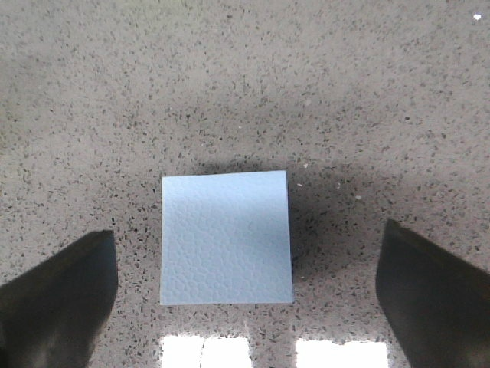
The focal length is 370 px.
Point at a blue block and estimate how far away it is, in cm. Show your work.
Pixel: (227, 249)
Edges: (224, 174), (226, 303)
Size in the image = √((226 - 224)² + (303 - 174)²) = 129 px
Actual size ≈ 5.8 cm
Distance = focal length × actual size / size in the image = 370 × 5.8 / 129 = 16.6 cm
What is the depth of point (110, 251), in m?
0.096
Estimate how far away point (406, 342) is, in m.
0.087
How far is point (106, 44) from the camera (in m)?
0.269
